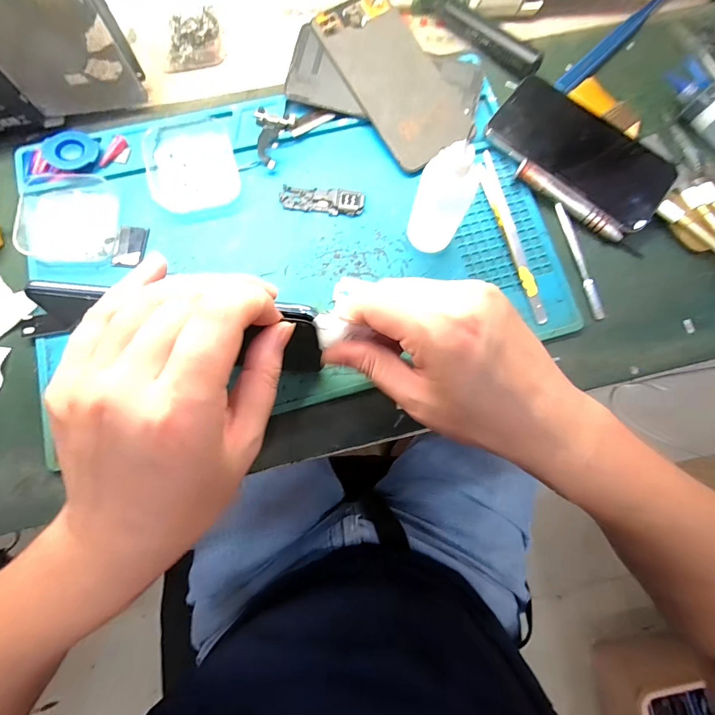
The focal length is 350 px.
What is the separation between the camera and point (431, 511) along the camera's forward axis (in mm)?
464

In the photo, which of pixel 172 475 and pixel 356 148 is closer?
pixel 172 475

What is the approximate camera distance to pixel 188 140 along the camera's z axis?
27.2cm

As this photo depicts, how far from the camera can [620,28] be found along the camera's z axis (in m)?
0.303

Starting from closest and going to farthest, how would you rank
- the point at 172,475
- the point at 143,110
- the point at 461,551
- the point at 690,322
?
the point at 172,475
the point at 690,322
the point at 143,110
the point at 461,551

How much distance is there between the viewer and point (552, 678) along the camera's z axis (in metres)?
0.916

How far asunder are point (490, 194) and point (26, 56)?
1.092ft

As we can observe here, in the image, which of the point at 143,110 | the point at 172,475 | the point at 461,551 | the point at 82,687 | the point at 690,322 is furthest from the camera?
the point at 82,687

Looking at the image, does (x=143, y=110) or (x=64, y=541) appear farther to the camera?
(x=143, y=110)

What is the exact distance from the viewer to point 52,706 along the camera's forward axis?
0.828 m

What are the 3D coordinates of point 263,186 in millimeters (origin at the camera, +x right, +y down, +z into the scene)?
(-72, -132, 271)

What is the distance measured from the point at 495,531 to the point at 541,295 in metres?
0.320

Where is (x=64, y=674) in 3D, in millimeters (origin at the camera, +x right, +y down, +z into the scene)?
(-715, 775, 858)

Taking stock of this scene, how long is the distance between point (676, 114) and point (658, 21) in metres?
0.094

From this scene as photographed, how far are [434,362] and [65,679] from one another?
1289 mm

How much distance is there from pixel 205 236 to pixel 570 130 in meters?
0.293

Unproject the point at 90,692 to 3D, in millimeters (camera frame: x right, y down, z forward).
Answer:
(-670, 840, 881)

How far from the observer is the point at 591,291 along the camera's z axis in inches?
10.28

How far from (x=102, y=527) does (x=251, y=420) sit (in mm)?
70

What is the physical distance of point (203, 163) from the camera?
0.886ft

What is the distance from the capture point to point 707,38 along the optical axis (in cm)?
30.1

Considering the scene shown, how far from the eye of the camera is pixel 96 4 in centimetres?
21.7

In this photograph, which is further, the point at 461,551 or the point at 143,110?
the point at 461,551
